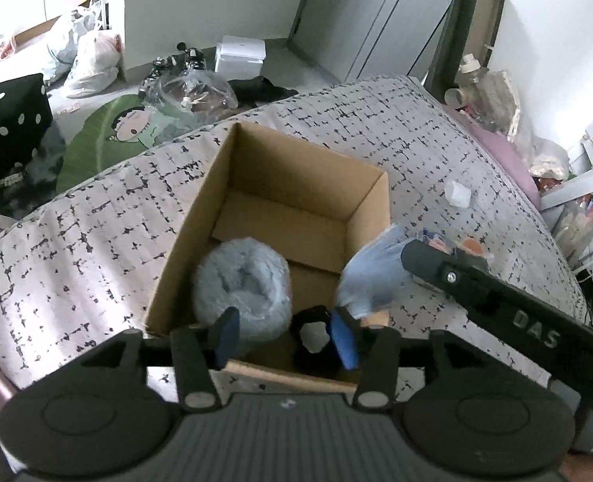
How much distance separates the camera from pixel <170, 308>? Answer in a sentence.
In this image, the depth of pixel <170, 308> is roughly 19.0 cm.
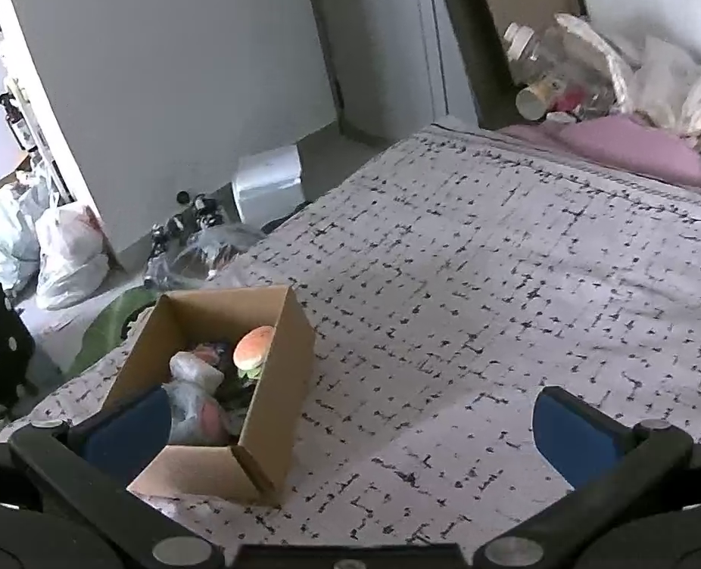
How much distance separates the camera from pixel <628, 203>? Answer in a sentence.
In this image, the depth of pixel <628, 203> is roughly 65.3 cm.
